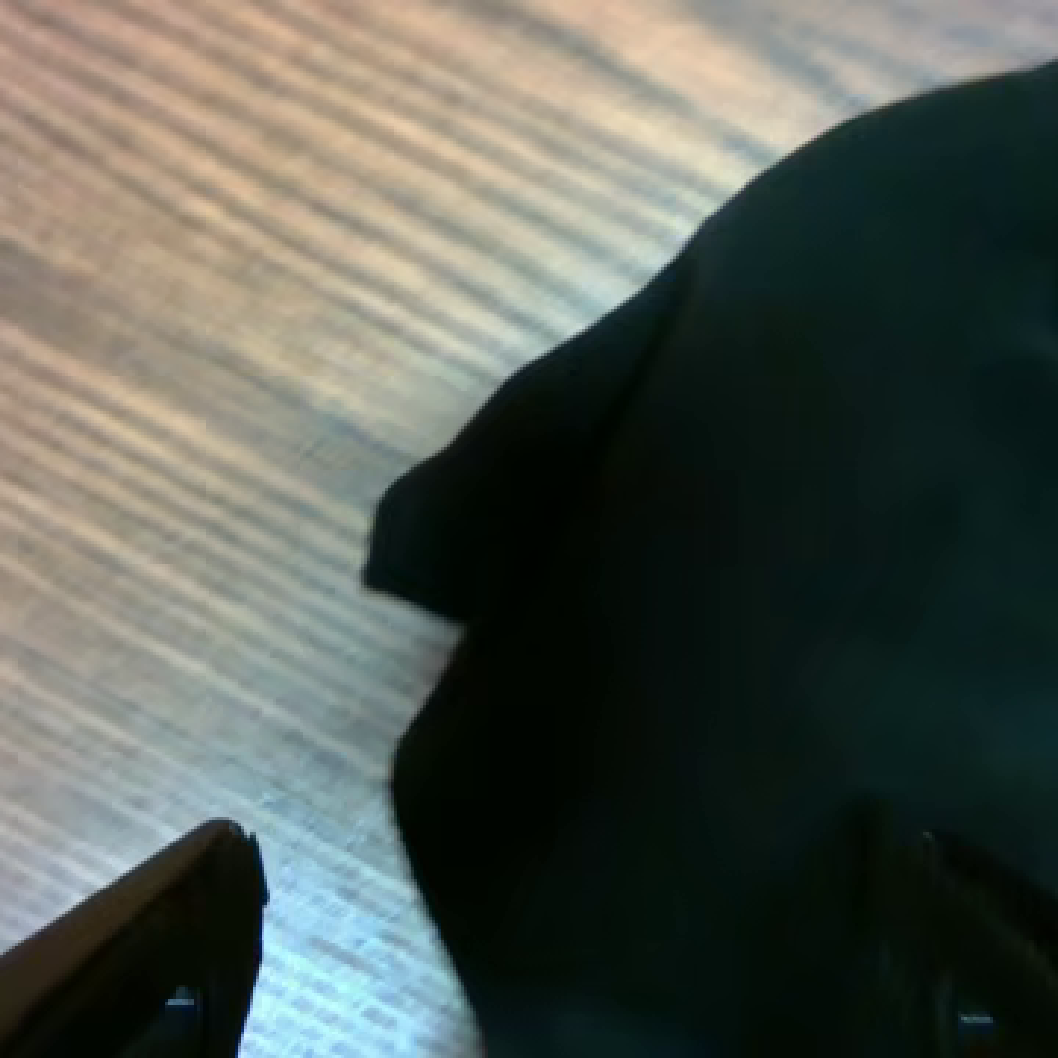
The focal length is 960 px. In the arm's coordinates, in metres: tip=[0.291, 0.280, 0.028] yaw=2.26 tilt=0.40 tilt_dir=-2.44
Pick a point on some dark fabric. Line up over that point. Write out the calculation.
Dark fabric: at (983, 527)
Going straight down, the gripper lands at: (575, 766)
Gap right in the image ≈ 0.056 m
Gap up in the image ≈ 0.034 m
Image right, in the arm's axes = (cos(yaw), sin(yaw)) = (cos(2.26), sin(2.26)) = (-0.636, 0.772)
Image up, in the arm's axes = (-sin(yaw), cos(yaw)) = (-0.772, -0.636)
Move = gap right * image right + gap up * image up = 0.056 * (-0.636, 0.772) + 0.034 * (-0.772, -0.636) = (-0.062, 0.022) m
Goal = tip + move = (0.291, 0.280) + (-0.062, 0.022) = (0.229, 0.302) m
Distance to move = sqrt((-0.062)^2 + 0.022^2) = 0.066 m
Lined up to begin with (within 0.02 m)? 0.066 >= 0.02, so no
